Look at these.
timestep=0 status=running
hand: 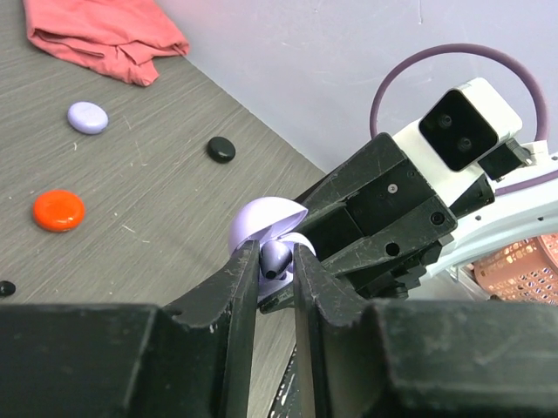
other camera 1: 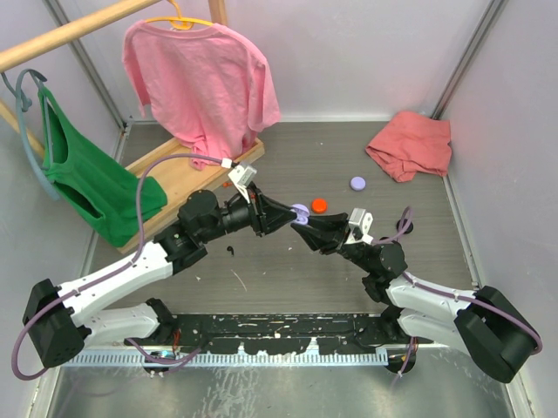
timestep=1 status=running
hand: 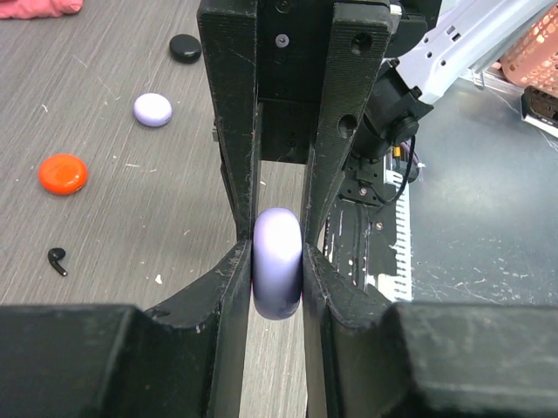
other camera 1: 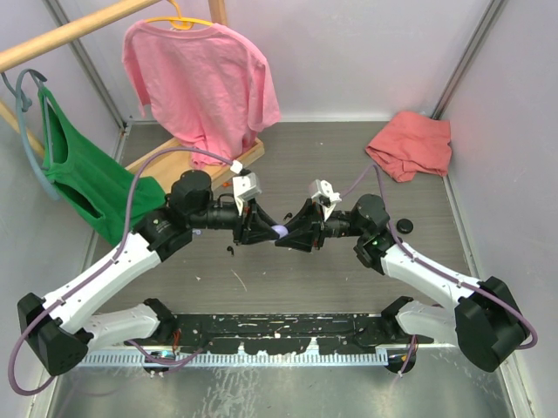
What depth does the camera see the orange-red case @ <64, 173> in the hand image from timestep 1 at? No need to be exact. Around 39 centimeters
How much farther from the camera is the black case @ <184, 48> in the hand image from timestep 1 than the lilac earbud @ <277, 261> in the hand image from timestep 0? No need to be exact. 37 centimeters
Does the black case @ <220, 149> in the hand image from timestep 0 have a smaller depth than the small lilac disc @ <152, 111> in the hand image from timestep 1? No
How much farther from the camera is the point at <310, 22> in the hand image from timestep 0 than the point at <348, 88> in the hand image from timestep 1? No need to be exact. 47 centimeters
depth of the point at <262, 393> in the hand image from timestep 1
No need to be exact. Around 36 centimeters
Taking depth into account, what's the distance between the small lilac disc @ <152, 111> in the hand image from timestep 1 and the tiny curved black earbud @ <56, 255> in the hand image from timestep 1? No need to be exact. Around 21 centimeters
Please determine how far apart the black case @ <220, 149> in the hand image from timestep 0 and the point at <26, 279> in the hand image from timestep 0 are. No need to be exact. Around 32 centimeters
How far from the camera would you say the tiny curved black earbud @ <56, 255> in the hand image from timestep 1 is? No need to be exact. Around 36 centimeters
